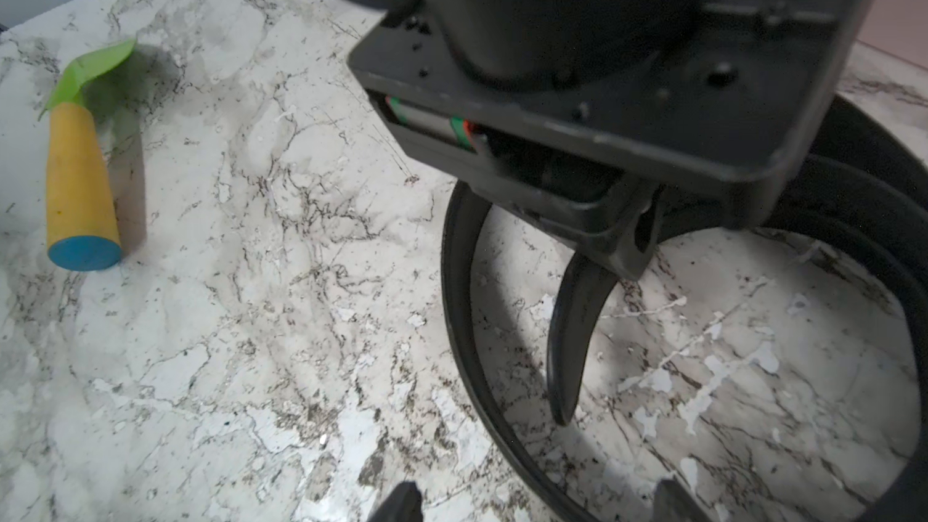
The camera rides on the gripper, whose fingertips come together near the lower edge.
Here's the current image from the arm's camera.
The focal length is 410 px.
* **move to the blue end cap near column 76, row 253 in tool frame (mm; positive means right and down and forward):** [-221, -4, 120]
